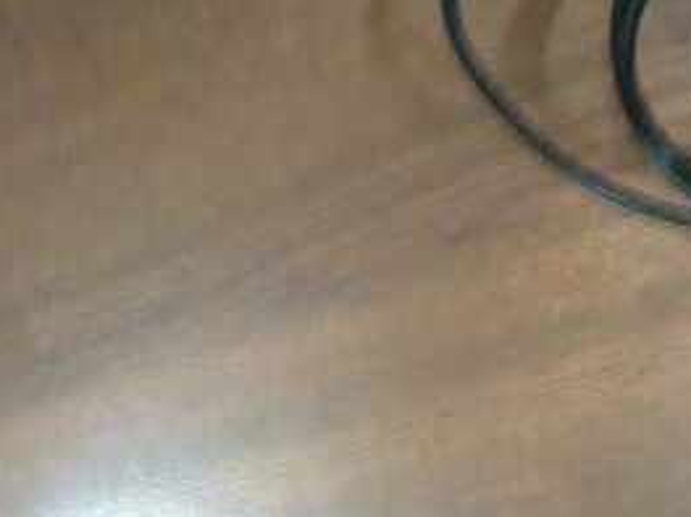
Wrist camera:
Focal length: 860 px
the camera and point 382,282 less than 6 inches apart? Answer yes or no. no
From where this photo was taken, how far away is point 666,313? approx. 12.2 inches
Of point 566,392 and point 22,513, which one is farther from the camera? point 22,513
What is the depth value of point 434,206? approx. 12.2 inches
Need depth of point 122,339 from the camera. approx. 13.6 inches
Estimate how far from the lens point 95,263 is. approx. 13.3 inches
Checking: how far is point 566,392 from point 22,513? approx. 9.3 inches
